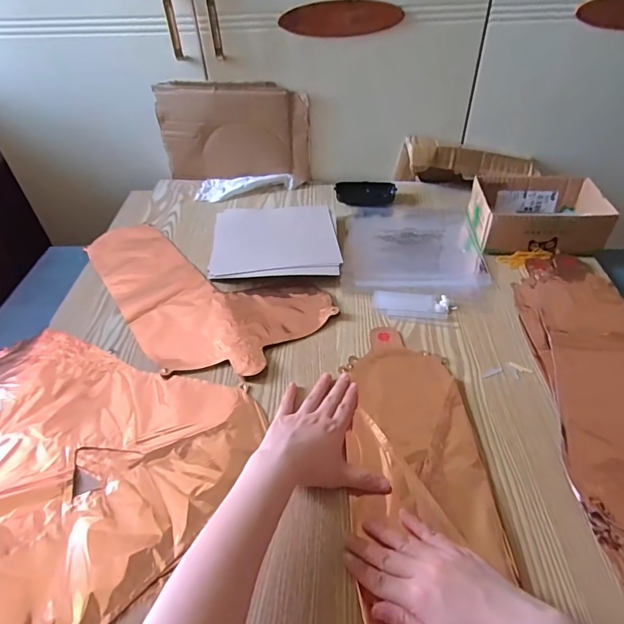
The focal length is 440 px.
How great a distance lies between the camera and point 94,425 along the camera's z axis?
1.638ft

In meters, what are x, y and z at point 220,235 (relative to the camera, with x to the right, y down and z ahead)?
(-0.152, -0.127, 0.727)

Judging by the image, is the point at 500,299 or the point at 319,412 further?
the point at 500,299

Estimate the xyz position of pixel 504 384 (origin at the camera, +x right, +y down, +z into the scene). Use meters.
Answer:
(0.229, 0.086, 0.521)

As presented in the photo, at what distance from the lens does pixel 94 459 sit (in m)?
0.47

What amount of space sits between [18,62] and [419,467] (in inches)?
41.90

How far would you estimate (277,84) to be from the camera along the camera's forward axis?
2.549 ft

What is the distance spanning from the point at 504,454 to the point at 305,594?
0.24 m

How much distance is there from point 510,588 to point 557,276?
461 millimetres

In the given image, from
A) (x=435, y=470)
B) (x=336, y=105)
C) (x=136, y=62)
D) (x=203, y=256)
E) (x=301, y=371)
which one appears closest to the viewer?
(x=435, y=470)

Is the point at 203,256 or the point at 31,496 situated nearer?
the point at 31,496

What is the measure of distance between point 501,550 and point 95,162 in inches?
44.70

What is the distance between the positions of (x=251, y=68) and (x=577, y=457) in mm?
750

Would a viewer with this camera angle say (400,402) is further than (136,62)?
No

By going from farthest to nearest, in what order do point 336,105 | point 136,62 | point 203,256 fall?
point 136,62
point 336,105
point 203,256

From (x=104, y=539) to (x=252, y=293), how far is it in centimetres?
35.6

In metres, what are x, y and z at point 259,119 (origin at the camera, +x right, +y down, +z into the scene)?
(-0.099, -0.360, 0.822)

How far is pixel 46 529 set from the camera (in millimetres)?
416

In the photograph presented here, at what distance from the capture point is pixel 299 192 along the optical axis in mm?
858

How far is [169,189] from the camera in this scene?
0.88m

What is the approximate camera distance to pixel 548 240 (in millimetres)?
677

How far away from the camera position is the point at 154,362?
1.836ft

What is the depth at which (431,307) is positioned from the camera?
61.1 cm
